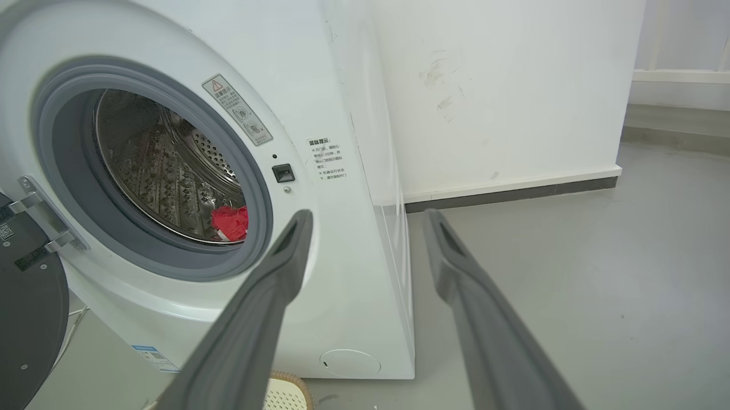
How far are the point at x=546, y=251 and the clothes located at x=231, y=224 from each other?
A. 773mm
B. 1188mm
A
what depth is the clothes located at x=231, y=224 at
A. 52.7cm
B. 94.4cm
A
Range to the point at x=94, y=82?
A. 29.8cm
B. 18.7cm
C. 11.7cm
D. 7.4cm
A
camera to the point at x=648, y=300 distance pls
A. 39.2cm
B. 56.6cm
B
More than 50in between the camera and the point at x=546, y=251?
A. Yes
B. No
B
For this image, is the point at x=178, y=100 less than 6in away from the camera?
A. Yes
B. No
B
